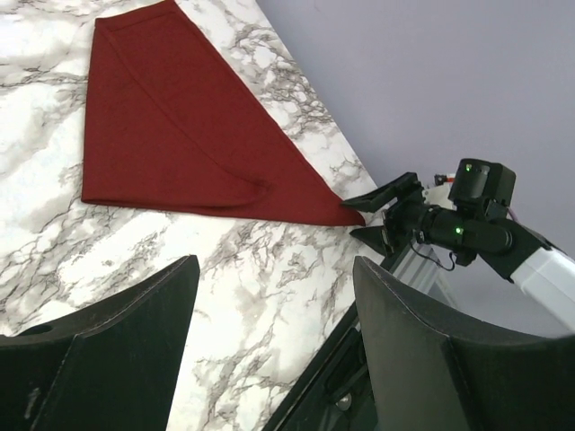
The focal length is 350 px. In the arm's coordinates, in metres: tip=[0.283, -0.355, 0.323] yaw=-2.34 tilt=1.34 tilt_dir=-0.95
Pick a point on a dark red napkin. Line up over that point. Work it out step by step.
Dark red napkin: at (181, 138)
Going straight down, the gripper lands at: (119, 327)
Error right in the picture ≈ 0.034 m
Error up in the picture ≈ 0.251 m
Picture right, in the arm's axes = (cos(yaw), sin(yaw)) = (cos(-2.34), sin(-2.34)) = (-0.696, -0.718)
Picture up, in the arm's axes = (-sin(yaw), cos(yaw)) = (0.718, -0.696)
Move = error right * picture right + error up * picture up = 0.034 * (-0.696, -0.718) + 0.251 * (0.718, -0.696) = (0.157, -0.199) m
New position = tip + move = (0.283, -0.355) + (0.157, -0.199) = (0.440, -0.554) m
Length of the move = sqrt(0.157^2 + (-0.199)^2) = 0.253 m
Lined up already (within 0.02 m)? 0.253 >= 0.02, so no
